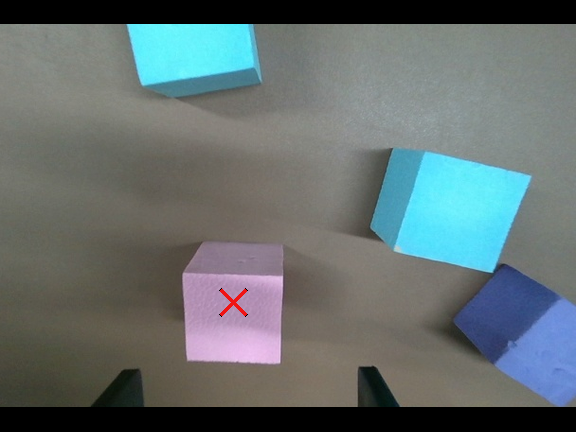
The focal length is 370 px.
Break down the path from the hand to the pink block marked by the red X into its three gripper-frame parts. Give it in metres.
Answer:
left by 0.012 / up by 0.018 / forward by 0.048
